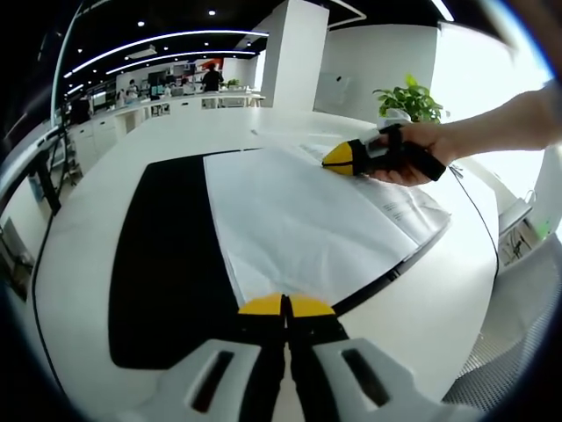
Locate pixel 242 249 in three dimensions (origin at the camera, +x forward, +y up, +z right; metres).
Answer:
(0.152, -0.032, -0.035)

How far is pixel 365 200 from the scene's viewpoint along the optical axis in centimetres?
22.5

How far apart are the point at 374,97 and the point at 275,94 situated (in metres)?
1.556

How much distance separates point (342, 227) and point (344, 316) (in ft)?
0.301

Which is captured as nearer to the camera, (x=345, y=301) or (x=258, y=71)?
(x=345, y=301)

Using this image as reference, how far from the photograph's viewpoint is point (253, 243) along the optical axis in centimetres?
15.8

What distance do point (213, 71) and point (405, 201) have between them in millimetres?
4821

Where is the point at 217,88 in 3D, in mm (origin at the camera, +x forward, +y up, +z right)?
(3539, 2960, -1602)

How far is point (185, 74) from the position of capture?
10.629ft

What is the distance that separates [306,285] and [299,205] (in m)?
0.098

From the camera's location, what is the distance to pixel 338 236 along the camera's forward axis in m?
0.172

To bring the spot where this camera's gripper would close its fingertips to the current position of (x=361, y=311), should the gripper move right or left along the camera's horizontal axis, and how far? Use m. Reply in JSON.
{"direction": "right", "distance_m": 0.056}

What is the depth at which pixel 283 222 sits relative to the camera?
18.2 cm

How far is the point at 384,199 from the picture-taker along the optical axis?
0.236 meters

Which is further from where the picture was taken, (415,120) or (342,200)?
(415,120)

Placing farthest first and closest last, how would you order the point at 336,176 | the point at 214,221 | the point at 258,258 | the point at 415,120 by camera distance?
the point at 415,120 → the point at 336,176 → the point at 214,221 → the point at 258,258

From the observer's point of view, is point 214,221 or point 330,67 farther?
point 330,67

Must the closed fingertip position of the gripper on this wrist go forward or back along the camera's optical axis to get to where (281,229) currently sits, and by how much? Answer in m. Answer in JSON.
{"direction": "forward", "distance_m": 0.059}

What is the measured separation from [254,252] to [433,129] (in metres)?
0.290

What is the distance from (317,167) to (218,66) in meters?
7.130

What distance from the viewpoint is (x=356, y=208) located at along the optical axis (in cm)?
20.9

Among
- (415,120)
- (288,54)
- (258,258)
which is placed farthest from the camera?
(288,54)

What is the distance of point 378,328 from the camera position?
0.345 ft

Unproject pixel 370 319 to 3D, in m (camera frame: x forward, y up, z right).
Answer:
(0.112, -0.082, 0.065)

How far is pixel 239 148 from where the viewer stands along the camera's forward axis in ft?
1.150

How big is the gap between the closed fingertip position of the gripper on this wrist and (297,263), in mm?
35

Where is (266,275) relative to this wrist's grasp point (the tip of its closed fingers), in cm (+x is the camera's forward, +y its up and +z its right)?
(1.8, 1.0, -1.7)
